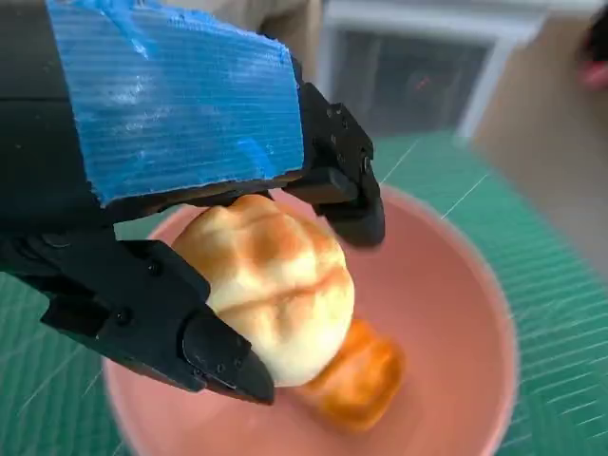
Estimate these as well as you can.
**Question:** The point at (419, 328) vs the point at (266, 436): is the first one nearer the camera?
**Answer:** No

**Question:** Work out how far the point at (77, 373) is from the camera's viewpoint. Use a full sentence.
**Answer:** The estimated depth of the point at (77, 373) from the camera is 25 centimeters.

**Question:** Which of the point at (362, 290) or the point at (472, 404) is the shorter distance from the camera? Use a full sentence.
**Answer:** From the camera's viewpoint, the closer of the point at (362, 290) and the point at (472, 404) is the point at (472, 404).

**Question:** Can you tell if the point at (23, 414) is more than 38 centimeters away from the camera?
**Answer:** No

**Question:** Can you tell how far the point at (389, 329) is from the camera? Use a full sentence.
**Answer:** The distance from the camera to the point at (389, 329) is 25 centimeters.

